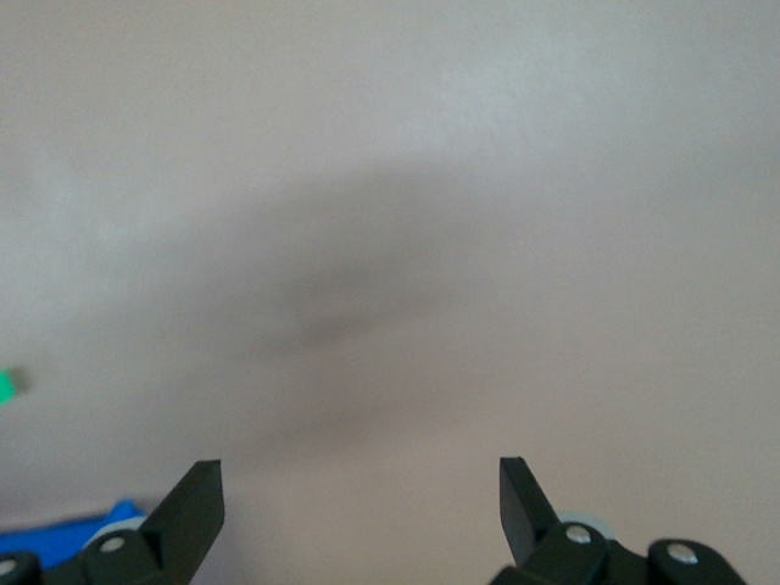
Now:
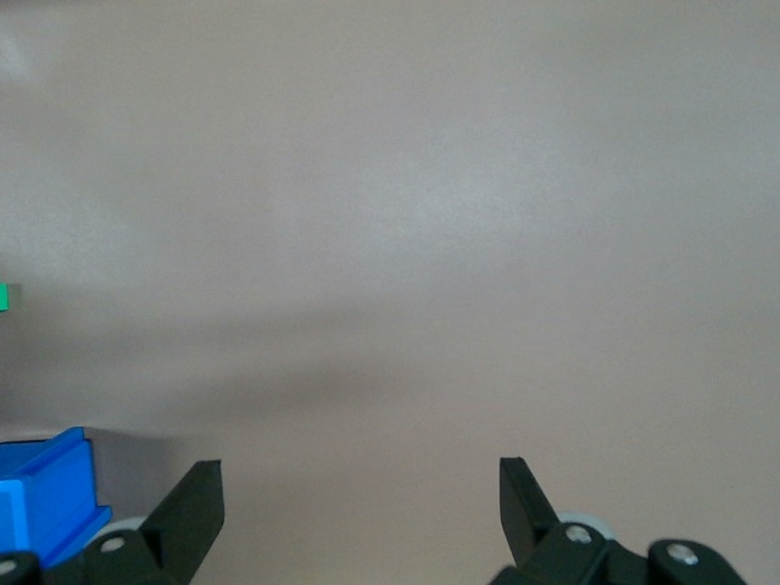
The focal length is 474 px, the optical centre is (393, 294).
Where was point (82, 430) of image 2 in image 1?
[131, 502]
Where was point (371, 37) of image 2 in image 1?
out of view
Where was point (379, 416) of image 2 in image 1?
[447, 446]
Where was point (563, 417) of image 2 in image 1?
[676, 418]
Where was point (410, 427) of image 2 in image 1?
[485, 453]
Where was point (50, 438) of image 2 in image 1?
[106, 514]
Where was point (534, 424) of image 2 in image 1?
[638, 431]
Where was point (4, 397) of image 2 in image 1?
[48, 479]
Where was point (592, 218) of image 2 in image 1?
[701, 162]
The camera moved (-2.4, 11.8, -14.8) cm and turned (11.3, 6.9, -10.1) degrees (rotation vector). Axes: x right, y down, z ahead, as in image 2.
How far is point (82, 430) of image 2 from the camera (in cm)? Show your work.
Match in image 1: (131, 502)
Lens distortion: small
With the camera's turn undone = (131, 502) rotated by (-11.3, -6.9, 10.1) degrees = (-35, 583)
Shift in y = 583 - 430 = 153 px
Pixels from centre = 583 - 294 = 289 px
Depth = (focal length × move down - pixels from centre × move ahead) / shift = (474 × 11.8 - 289 × (-14.8)) / 153 = (5593.2 - (-4277.2)) / 153 = 9870.4 / 153 = 64.5 cm
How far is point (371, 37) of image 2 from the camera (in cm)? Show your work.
Match in image 1: out of view, so can't triangulate
Depth by eye ≈ 61.1 cm
